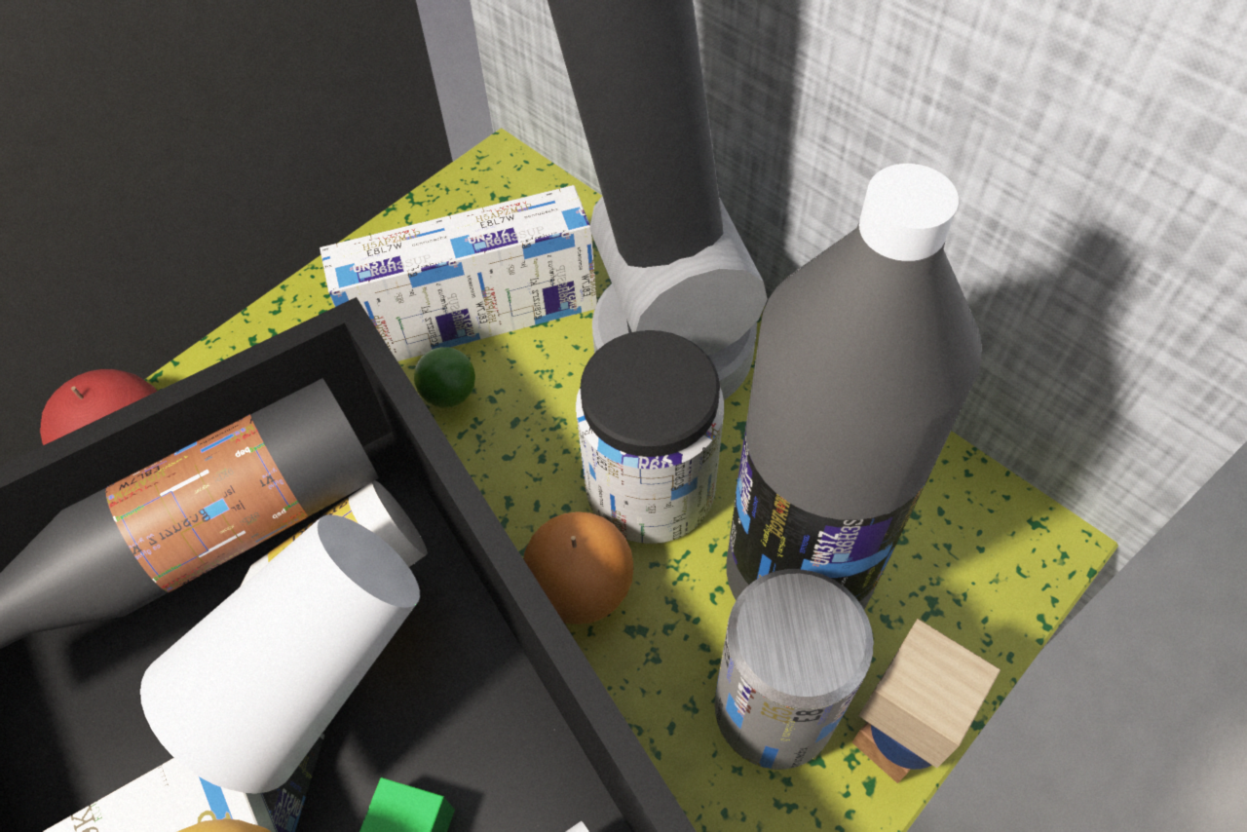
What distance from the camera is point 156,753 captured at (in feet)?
1.793

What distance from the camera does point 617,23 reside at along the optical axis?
0.419 metres

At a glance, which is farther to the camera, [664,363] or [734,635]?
[664,363]

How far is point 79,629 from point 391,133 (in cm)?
49.3

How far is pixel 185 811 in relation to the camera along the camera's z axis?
0.460 metres

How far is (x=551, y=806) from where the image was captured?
0.526 meters

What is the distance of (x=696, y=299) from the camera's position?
0.570 meters

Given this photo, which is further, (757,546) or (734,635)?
(757,546)

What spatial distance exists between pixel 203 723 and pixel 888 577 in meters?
0.378

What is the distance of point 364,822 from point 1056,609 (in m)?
0.400

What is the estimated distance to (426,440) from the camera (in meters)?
0.512

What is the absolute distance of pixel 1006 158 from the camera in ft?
1.565

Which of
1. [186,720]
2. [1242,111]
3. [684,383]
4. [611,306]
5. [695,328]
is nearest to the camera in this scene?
[1242,111]

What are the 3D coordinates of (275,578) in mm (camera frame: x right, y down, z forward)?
(-155, 72, 442)

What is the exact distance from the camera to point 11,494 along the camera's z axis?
20.13 inches

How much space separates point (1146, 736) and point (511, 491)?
102.5cm

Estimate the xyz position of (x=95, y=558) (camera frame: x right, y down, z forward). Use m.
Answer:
(-0.245, 0.066, 0.463)
